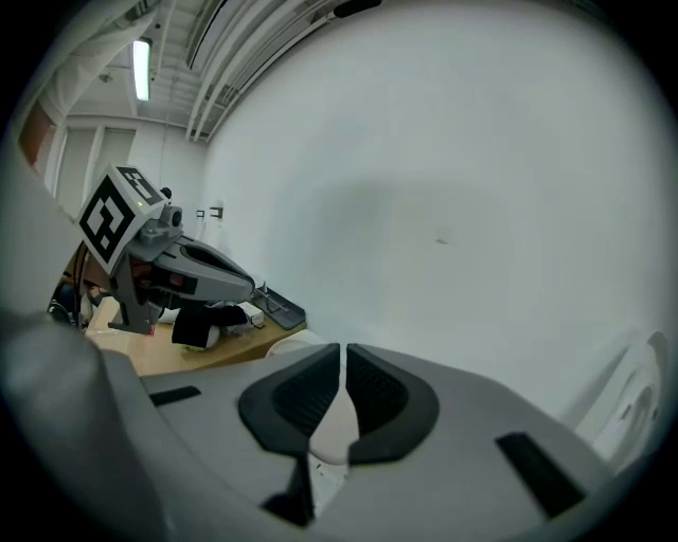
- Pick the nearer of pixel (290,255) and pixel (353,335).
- pixel (353,335)
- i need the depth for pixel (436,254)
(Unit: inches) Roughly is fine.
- about 14in
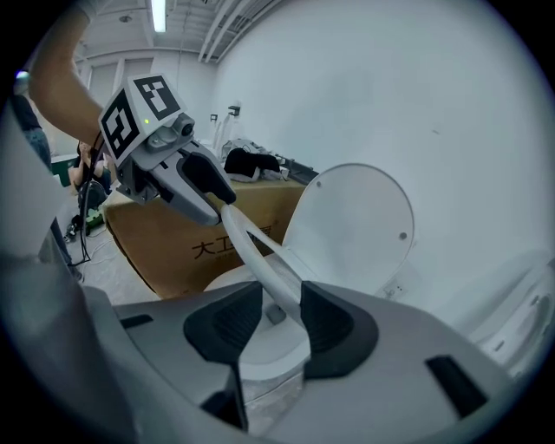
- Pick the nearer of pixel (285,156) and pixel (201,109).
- pixel (285,156)
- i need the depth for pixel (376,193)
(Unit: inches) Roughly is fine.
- about 11in
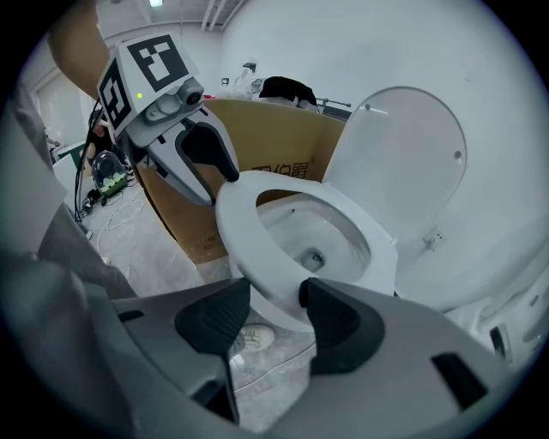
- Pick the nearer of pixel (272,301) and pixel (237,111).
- pixel (272,301)
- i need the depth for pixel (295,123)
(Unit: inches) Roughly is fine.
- about 14in
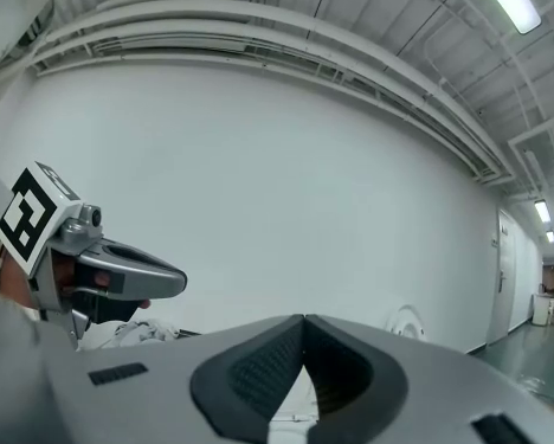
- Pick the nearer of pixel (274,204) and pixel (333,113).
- pixel (274,204)
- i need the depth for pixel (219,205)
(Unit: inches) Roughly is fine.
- about 40in
